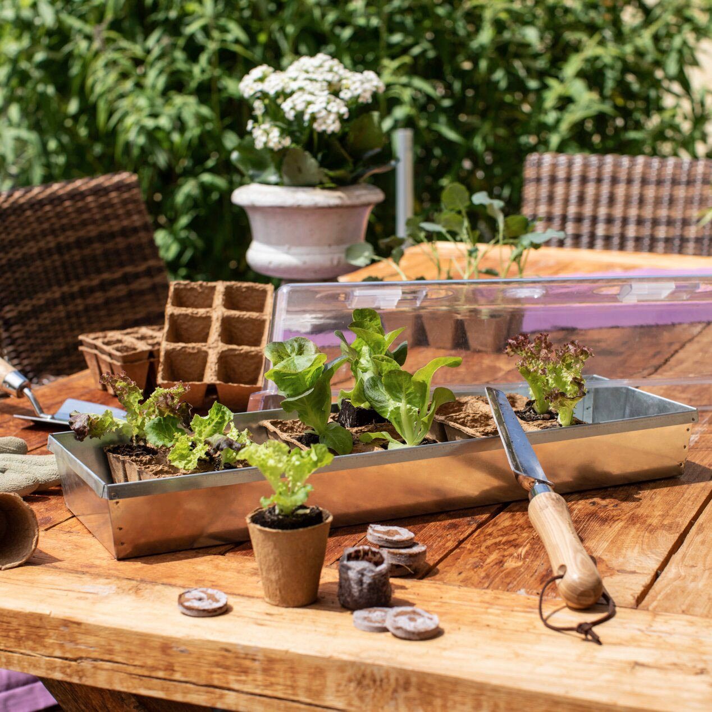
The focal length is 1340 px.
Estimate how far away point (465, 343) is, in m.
1.572
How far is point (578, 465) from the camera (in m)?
1.322
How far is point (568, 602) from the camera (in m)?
1.084
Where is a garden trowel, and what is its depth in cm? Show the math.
Position in the image: (547, 511)
Endpoints: (487, 387), (590, 605)
Apparent span = √((590 − 487)² + (605 − 387)²) = 241 px
True span ≈ 20.6 cm
Depth = focal length × true span ÷ apparent span = 1340 × 20.6 ÷ 241 = 114.5 cm
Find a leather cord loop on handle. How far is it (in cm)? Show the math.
Position in the image: (583, 626)
Endpoints: (539, 602), (608, 620)
Apparent span = √((608 − 539)² + (620 − 602)²) = 71 px
True span ≈ 5.7 cm
Depth = focal length × true span ÷ apparent span = 1340 × 5.7 ÷ 71 = 107.6 cm
